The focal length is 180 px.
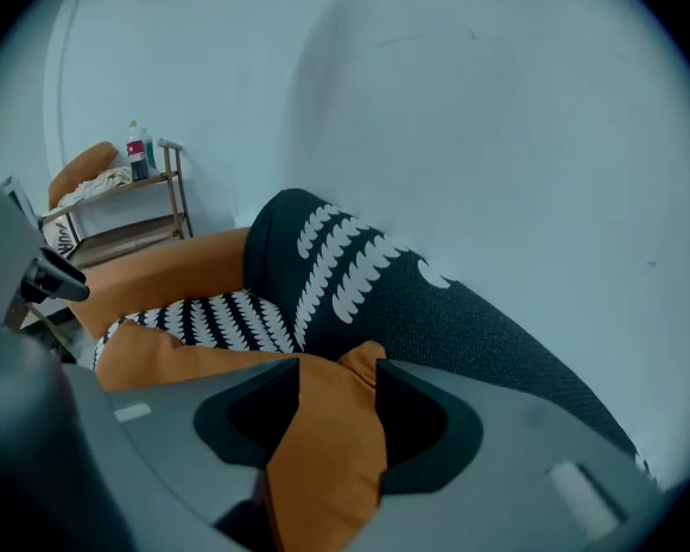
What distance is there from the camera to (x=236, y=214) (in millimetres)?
849

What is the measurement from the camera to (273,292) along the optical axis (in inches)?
16.31

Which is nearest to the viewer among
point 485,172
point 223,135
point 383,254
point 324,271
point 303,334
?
point 485,172

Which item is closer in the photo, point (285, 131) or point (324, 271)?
point (324, 271)

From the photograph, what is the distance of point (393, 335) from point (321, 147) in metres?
0.35

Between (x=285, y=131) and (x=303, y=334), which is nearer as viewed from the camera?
(x=303, y=334)

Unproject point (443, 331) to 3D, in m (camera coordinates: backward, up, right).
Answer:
(-0.158, -0.054, 0.096)

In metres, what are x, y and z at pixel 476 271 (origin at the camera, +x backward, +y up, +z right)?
(-0.164, 0.005, 0.138)

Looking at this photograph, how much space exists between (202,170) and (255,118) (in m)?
0.42

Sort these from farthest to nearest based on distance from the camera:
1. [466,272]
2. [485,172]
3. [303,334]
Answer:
[303,334], [466,272], [485,172]

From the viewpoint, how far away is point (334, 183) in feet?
1.00

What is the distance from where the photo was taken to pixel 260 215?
0.42 metres

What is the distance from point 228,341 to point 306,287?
0.801ft

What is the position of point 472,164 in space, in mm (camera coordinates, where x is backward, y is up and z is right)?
(-139, 110, 126)

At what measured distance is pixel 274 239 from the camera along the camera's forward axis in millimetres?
386

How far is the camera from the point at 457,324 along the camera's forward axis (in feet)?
0.50

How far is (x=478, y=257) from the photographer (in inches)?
6.33

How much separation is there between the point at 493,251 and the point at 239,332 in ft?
1.58

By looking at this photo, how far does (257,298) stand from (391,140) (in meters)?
0.45

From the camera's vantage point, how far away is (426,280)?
18.1 centimetres

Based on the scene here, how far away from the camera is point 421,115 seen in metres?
0.16

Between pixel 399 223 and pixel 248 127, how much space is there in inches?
33.14

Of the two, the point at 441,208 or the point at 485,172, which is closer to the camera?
the point at 485,172
